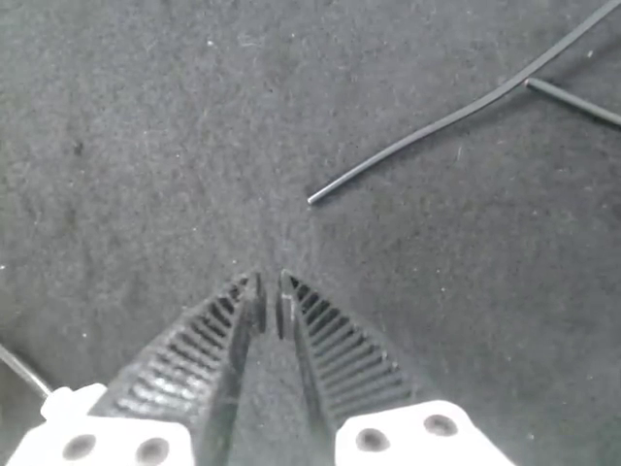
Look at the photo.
> What distance is the spot at x=386, y=418 from the camera at?
a. 7.7 cm b. 4.2 cm
a
> Give me the range from the camera to the spot at x=498, y=411.
a. 63.6 cm b. 29.0 cm c. 139.3 cm d. 13.3 cm
d
> Tell me the distance between the camera and the spot at x=215, y=328.
a. 25.8 cm b. 16.2 cm c. 10.1 cm d. 6.4 cm
c
> Could you estimate how far the spot at x=289, y=426 is from the camera?
a. 14.8 cm b. 24.0 cm
a
> What distance is there between the spot at x=158, y=220 and the spot at x=386, y=418?
a. 11.4 cm b. 22.4 cm
a
> How far into the scene is the spot at x=158, y=220, counting from the camera?
a. 7.8 cm b. 16.2 cm
b
> depth of the spot at x=604, y=263
a. 12.7 cm b. 9.0 cm c. 6.3 cm d. 4.4 cm
a
